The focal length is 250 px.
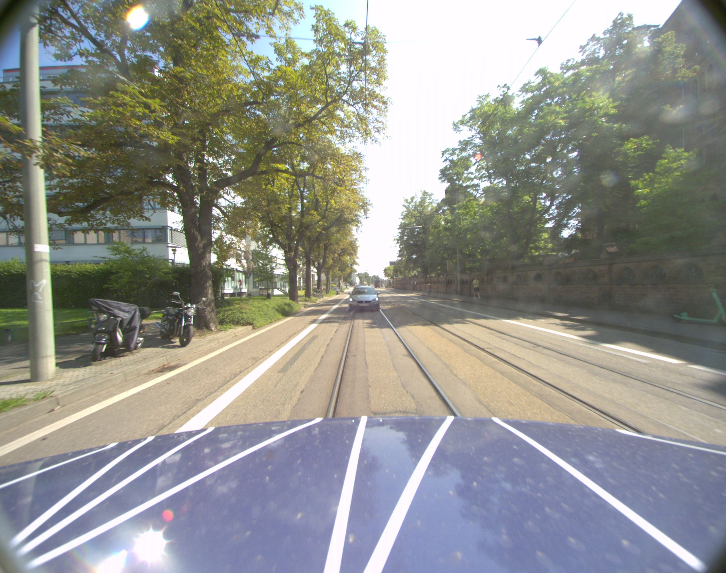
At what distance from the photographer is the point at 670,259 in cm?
873

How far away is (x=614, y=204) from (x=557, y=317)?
12477mm

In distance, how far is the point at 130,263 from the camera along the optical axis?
13.5m

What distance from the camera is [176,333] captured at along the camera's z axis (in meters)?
6.95

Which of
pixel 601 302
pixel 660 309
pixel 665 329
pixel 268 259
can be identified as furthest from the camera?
pixel 268 259

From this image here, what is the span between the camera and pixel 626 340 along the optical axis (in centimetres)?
724

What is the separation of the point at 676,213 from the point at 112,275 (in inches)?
1173

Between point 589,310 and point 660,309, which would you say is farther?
point 589,310

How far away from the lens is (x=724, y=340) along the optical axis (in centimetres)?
627

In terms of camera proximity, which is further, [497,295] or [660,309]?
[497,295]

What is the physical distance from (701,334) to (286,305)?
16700mm

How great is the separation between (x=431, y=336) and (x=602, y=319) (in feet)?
23.7

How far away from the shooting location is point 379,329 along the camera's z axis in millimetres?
9510

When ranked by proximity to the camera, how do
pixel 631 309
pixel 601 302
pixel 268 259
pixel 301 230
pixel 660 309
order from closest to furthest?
1. pixel 660 309
2. pixel 631 309
3. pixel 601 302
4. pixel 301 230
5. pixel 268 259

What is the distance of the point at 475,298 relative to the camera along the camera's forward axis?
21510 millimetres

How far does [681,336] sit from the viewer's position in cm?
687

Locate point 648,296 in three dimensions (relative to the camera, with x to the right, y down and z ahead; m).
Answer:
(10.49, 0.25, 9.41)

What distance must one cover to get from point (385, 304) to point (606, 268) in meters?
13.2

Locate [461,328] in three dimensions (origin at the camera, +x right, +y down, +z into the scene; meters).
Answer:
(3.50, 1.42, 9.20)

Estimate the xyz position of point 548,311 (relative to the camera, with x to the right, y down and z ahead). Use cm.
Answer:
(920, 110, 1273)

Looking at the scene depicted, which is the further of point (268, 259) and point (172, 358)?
point (268, 259)

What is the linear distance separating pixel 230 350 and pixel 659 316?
1437 centimetres

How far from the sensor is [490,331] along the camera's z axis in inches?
338
